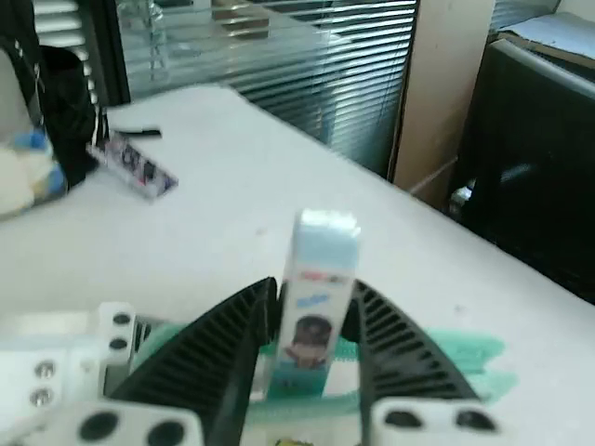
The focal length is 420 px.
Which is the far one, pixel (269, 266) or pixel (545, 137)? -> I think pixel (545, 137).
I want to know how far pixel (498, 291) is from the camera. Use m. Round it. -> 0.46 metres.
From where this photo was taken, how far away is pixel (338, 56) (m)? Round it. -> 1.02 metres from the camera.
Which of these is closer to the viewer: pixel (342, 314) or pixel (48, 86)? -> Pixel (342, 314) is nearer the lens.
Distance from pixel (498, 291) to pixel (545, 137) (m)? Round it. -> 0.23 metres or so.
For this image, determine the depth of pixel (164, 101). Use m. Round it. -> It's roughly 0.68 metres from the lens.
